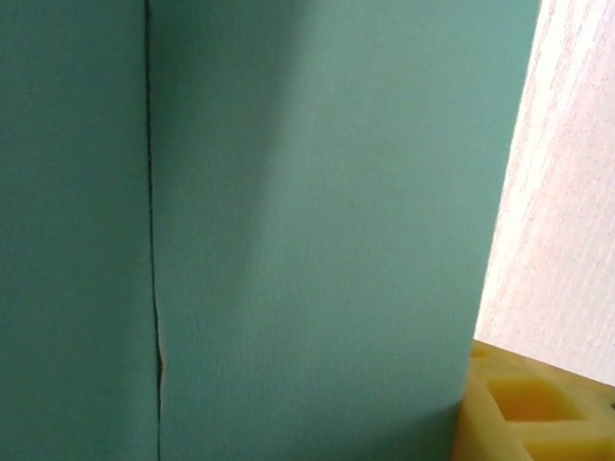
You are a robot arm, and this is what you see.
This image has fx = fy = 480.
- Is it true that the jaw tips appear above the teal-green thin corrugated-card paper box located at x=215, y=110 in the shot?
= no
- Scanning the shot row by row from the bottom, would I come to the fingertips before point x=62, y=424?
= no
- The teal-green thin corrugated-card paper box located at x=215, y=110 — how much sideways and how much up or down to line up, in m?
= left 0.011 and up 0.055
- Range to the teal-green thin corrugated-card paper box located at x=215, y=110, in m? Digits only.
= 0.055
